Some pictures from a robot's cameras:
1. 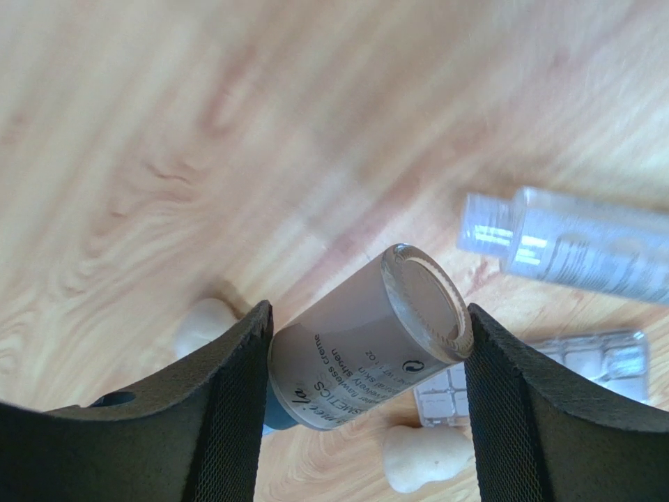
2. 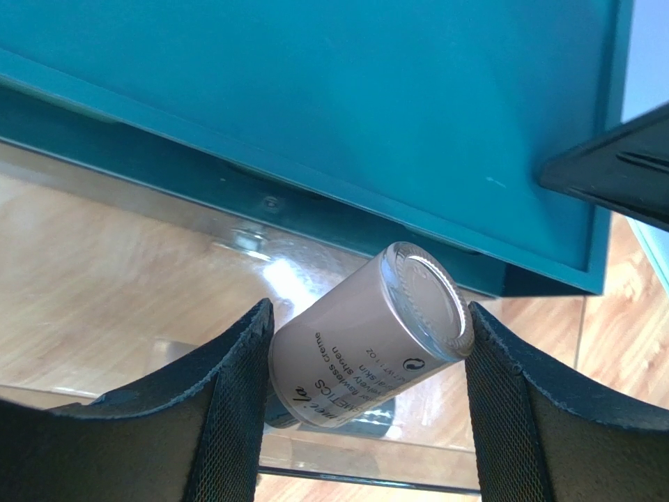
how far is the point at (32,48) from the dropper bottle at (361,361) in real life I get 5.3 inches.
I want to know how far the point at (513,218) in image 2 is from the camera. Approximately 8.1 inches.
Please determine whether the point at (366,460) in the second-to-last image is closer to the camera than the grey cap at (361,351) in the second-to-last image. no
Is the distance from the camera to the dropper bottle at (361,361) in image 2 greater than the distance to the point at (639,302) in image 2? no
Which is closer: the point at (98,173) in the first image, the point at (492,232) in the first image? the point at (492,232) in the first image
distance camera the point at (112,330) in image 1 12.4 inches.
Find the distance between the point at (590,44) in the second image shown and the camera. It's about 9.5 inches away.
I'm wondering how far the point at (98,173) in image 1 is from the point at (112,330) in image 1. I'd say 4.3 inches.
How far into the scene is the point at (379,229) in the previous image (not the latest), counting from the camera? The camera is 9.5 inches from the point at (379,229) in the previous image (not the latest).
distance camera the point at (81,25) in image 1 Around 9.1 inches.
